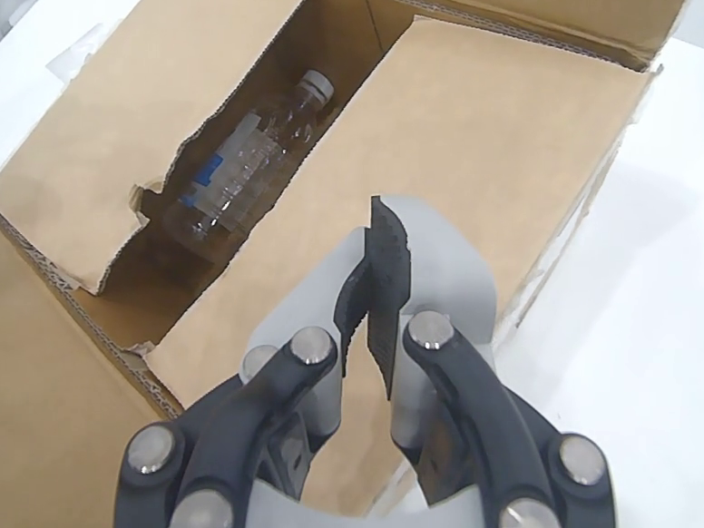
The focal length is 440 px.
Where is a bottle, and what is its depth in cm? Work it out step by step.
Pixel: (224, 198)
Edge pixels: (186, 247), (327, 79)
Size in the image = √((327 - 186)² + (247 - 79)²) = 219 px
Physical size ≈ 18.3 cm
Depth = focal length × physical size / size in the image = 440 × 18.3 / 219 = 36.8 cm
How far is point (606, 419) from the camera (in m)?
0.272
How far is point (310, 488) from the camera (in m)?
0.158
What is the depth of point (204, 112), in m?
0.247
